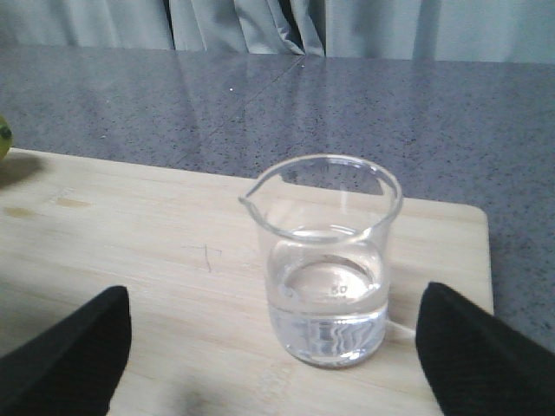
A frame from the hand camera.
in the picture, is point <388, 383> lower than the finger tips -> yes
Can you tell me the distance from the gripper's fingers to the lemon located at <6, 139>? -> roughly 245mm
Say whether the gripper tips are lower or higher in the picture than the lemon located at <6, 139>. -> lower
